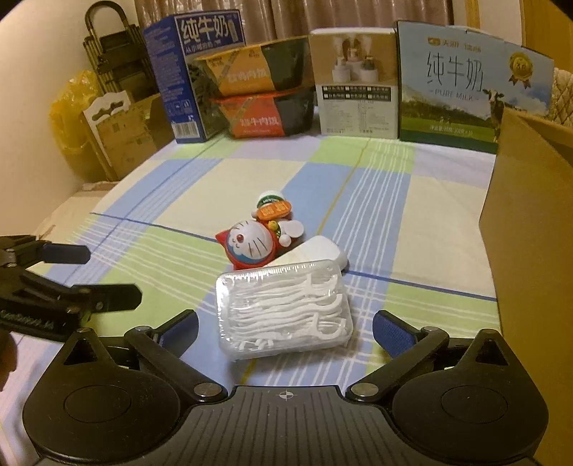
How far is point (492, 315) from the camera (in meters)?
0.157

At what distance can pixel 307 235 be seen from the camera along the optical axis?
253mm

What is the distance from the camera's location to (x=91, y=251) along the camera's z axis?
298 mm

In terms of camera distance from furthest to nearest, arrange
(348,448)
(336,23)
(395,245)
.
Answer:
(336,23), (395,245), (348,448)

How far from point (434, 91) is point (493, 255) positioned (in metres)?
0.260

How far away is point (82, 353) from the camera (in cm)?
6.4

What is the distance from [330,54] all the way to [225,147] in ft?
0.792

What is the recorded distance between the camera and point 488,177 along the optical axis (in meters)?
0.276

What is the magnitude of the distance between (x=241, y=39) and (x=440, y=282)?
2.034 ft

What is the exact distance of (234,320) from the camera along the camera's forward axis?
0.158 meters

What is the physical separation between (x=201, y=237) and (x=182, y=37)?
1.234 ft

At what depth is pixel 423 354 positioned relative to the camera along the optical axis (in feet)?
0.234

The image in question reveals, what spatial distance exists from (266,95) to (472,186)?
32.3 cm

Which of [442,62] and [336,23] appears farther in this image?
[336,23]

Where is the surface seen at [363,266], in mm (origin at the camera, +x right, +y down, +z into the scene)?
(65, 15, 216)

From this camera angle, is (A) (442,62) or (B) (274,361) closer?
(B) (274,361)

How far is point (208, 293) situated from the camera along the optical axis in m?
0.223

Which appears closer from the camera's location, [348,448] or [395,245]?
[348,448]

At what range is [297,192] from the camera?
0.307 m

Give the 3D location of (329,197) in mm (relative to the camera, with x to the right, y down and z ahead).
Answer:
(48, -55, 290)

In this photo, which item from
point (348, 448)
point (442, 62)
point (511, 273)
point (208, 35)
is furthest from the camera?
point (208, 35)

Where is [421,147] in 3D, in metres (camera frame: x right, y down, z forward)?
(0.205, -0.152, 0.349)

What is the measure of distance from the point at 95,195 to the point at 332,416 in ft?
4.772
